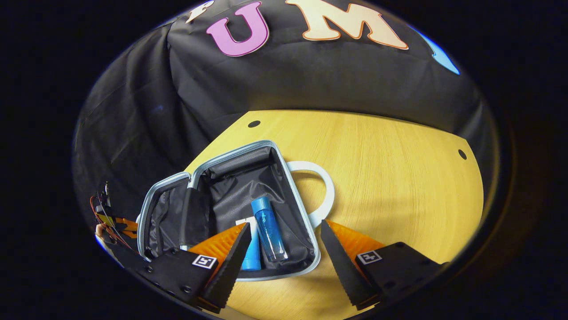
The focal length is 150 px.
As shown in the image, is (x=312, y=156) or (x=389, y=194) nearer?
(x=389, y=194)

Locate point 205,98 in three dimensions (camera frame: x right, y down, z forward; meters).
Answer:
(-0.488, -0.464, 0.698)

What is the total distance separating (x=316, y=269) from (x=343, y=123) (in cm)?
48.4

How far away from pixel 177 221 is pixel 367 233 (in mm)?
399

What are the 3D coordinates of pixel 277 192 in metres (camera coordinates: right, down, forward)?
(-0.014, 0.063, 0.285)

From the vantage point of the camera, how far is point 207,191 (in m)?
0.31

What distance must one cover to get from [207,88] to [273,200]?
80.1cm

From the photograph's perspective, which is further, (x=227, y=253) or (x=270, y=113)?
(x=270, y=113)

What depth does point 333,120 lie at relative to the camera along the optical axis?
479mm

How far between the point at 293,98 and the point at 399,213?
0.57 metres

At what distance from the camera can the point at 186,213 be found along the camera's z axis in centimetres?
21.0

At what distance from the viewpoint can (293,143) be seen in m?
0.43

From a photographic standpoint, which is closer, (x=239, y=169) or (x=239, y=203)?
(x=239, y=203)

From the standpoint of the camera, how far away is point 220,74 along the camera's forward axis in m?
0.52

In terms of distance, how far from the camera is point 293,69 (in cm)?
41.9

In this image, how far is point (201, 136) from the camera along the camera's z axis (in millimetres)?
889

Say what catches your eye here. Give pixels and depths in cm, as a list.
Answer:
- blue bottle (269, 229): 21.4 cm
- suitcase (230, 209): 28.6 cm
- wooden table (399, 178): 25.6 cm

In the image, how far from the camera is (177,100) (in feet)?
2.23
